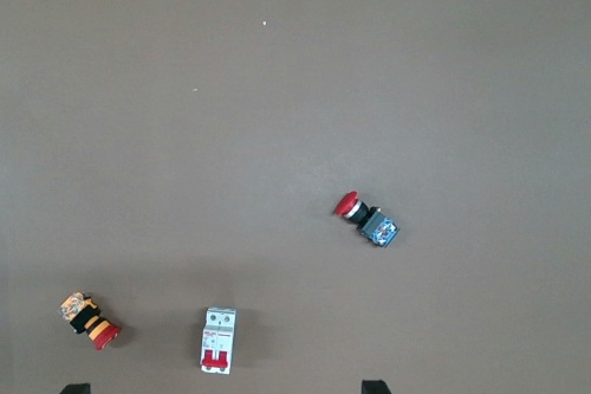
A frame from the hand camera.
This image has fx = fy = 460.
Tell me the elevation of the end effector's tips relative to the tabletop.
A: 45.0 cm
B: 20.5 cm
A
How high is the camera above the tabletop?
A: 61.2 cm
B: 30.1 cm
A
